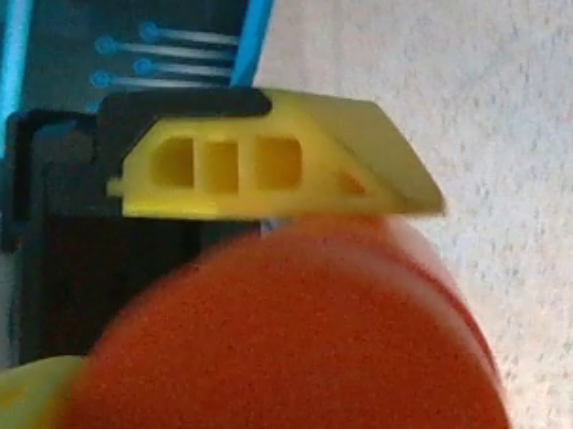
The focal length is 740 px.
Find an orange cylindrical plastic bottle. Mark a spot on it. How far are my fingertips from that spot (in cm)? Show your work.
Where the fingertips would meet: pixel (358, 393), depth ≈ 9.3 cm
Orange cylindrical plastic bottle: pixel (292, 403), depth ≈ 7.3 cm
Ahead = object depth - fingertip depth = 7.3 - 9.3 = -2.0 cm
Right of the fingertips ≈ -0.7 cm
Down from the fingertips ≈ -0.6 cm
Straight-line distance = √(ahead² + right² + down²) = √((-2.0)² + (-0.7)² + (-0.6)²) = 2.2 cm
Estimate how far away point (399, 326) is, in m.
0.075
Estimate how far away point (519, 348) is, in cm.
38.4
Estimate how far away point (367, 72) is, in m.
0.531
